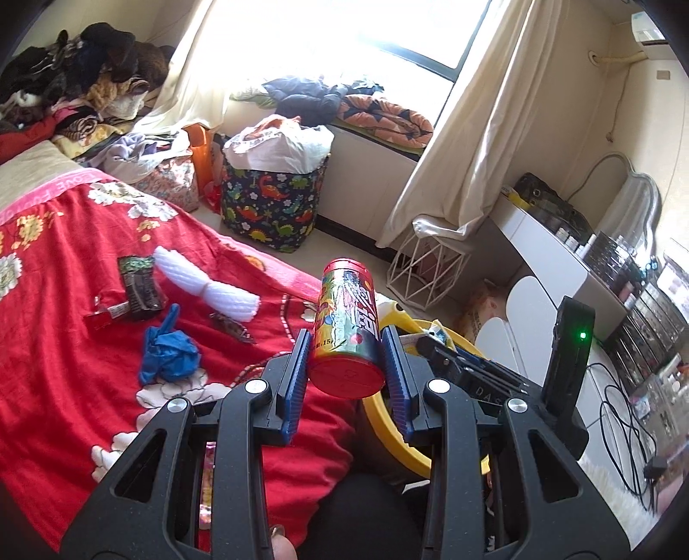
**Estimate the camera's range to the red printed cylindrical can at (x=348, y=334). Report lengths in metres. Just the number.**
0.113

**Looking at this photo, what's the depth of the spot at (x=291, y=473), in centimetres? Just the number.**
19.7

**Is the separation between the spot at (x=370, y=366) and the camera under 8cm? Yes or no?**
no

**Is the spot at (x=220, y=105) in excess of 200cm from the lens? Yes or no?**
no

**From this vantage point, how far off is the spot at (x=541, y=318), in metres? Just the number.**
0.611

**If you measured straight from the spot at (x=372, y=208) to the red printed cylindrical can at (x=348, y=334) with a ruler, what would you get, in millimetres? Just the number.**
1490

